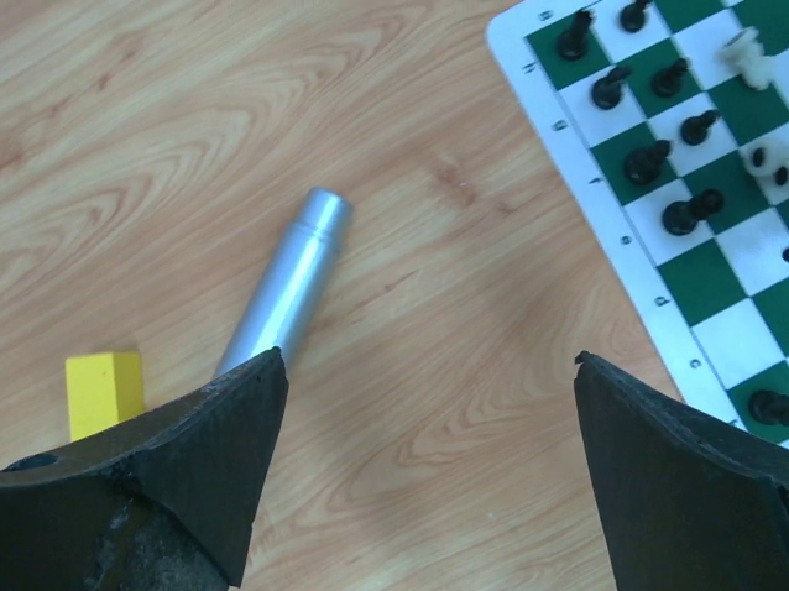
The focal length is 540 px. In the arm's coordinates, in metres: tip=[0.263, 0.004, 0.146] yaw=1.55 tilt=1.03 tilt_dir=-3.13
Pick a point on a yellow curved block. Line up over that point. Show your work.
Yellow curved block: at (103, 376)
Spot straight below the gripper: (446, 369)
Offset right in the image ≈ -0.169 m
Offset up in the image ≈ -0.006 m
Image right, in the arm's axes = (cos(yaw), sin(yaw)) = (cos(1.55), sin(1.55)) = (0.021, 1.000)
Image up, in the arm's axes = (-sin(yaw), cos(yaw)) = (-1.000, 0.021)
Move = offset right × image right + offset up × image up = -0.169 × (0.021, 1.000) + (-0.006) × (-1.000, 0.021) = (0.002, -0.169) m
Goal = tip + move = (0.263, 0.004) + (0.002, -0.169) = (0.265, -0.165) m
Distance to move = √(0.002² + (-0.169)²) = 0.169 m
Already lined up (within 0.02 m)? 0.169 ≥ 0.02, so no
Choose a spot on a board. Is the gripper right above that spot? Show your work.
Board: at (751, 318)
Spot straight below the gripper: (446, 369)
Offset right in the image ≈ 0.161 m
Offset up in the image ≈ 0.028 m
Image right, in the arm's axes = (cos(yaw), sin(yaw)) = (cos(1.55), sin(1.55)) = (0.021, 1.000)
Image up, in the arm's axes = (-sin(yaw), cos(yaw)) = (-1.000, 0.021)
Move = offset right × image right + offset up × image up = 0.161 × (0.021, 1.000) + 0.028 × (-1.000, 0.021) = (-0.025, 0.162) m
Goal = tip + move = (0.263, 0.004) + (-0.025, 0.162) = (0.238, 0.166) m
Distance to move = √((-0.025)² + 0.162²) = 0.164 m
Lined up (within 0.02 m)? 0.164 ≥ 0.02, so no
